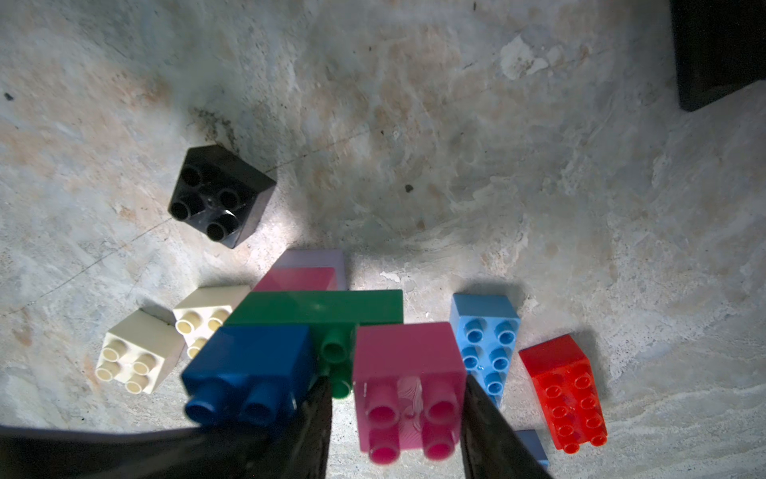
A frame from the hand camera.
<question>Which side of the black brick @ (222,195) do I nudge, left or right, so it ends up farther from the middle of the image?</question>
<answer>right</answer>
<question>From the viewpoint of someone standing in front of the camera but facing away from the lens, on which side, right or left, does the dark blue brick @ (249,361) sit relative to the pink square brick @ (408,365)?</question>
<answer>left</answer>
<question>When swapping the pink square brick @ (408,365) and the black brick @ (222,195), which object travels toward the left of the frame: the black brick @ (222,195) or the pink square brick @ (408,365)?</question>
<answer>the pink square brick</answer>
<question>Is the claim 'the pink square brick @ (408,365) is nearer the camera than the black brick @ (222,195)' true?</question>
<answer>yes</answer>
